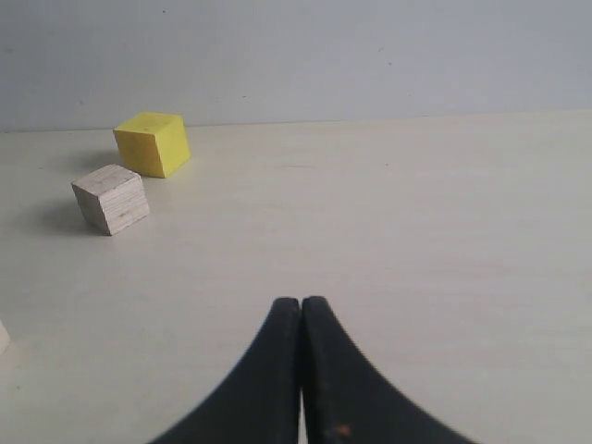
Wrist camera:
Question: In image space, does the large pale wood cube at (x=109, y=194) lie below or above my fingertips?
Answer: Above.

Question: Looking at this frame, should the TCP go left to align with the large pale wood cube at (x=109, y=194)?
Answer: Yep.

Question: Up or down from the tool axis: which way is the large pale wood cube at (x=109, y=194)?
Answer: Down.

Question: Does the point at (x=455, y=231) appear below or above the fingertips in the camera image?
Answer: Above.

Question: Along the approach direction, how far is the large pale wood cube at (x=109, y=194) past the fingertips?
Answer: Around 13.0 in.

